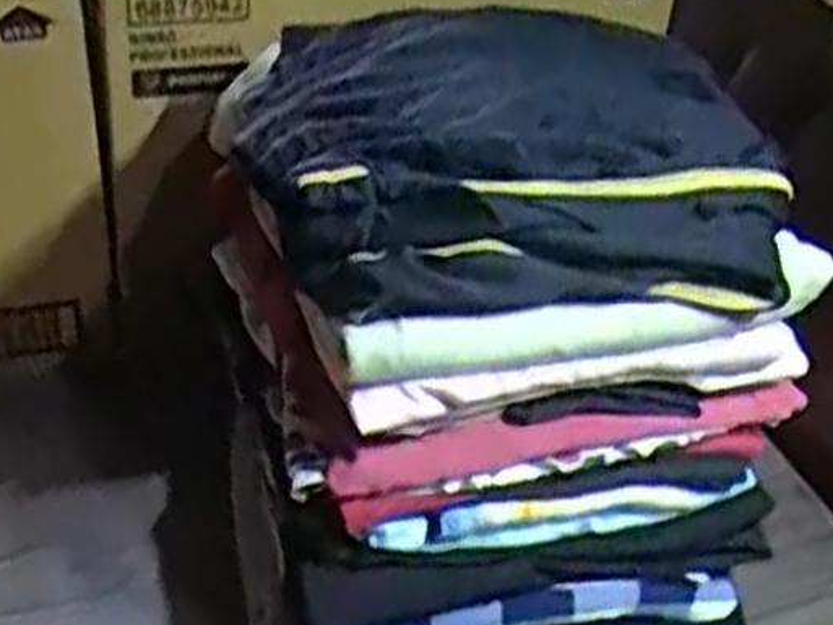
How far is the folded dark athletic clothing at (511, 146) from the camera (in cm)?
59.4
